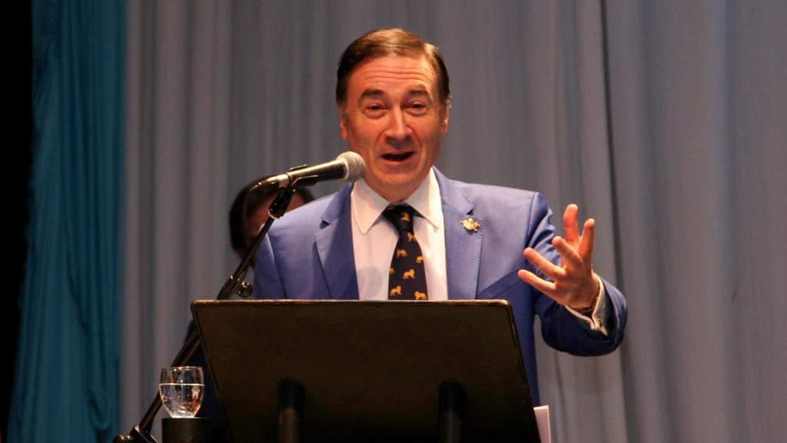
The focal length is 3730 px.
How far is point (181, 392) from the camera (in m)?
5.073
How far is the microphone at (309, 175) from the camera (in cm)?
510.0
